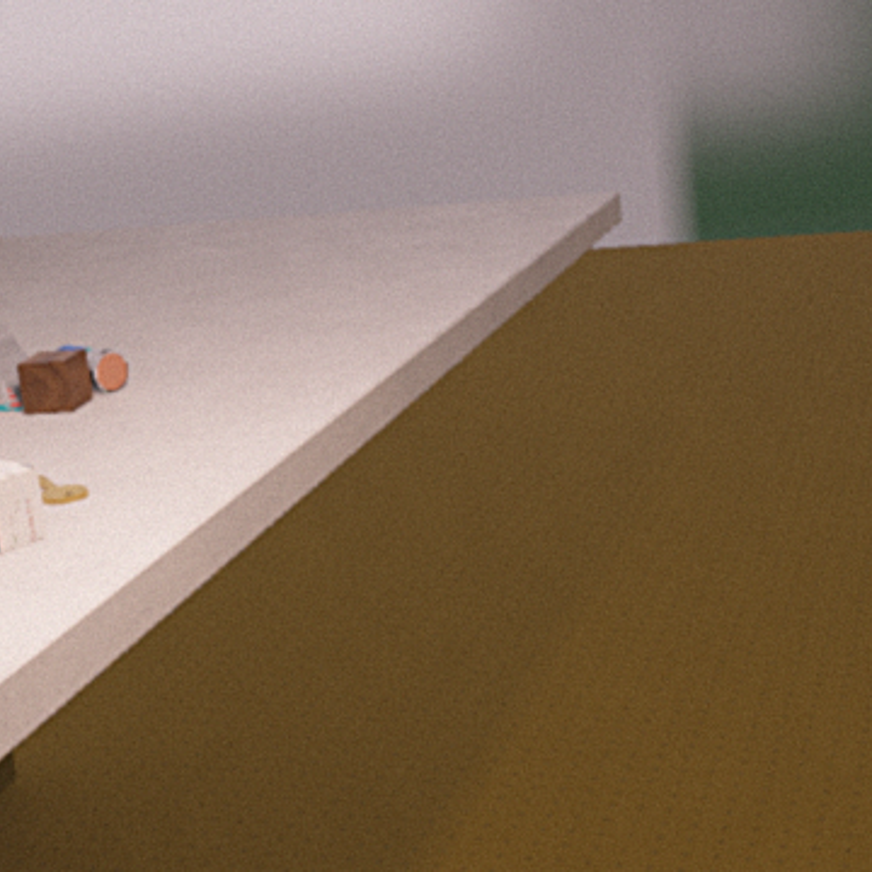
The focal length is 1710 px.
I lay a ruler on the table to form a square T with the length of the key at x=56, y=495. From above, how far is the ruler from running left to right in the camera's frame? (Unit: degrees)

About 30 degrees.

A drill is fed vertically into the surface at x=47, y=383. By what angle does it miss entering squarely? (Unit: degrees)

About 90 degrees.

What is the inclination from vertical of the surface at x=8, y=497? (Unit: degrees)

About 0 degrees.

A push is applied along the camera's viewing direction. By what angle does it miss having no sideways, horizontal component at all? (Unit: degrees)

About 75 degrees.

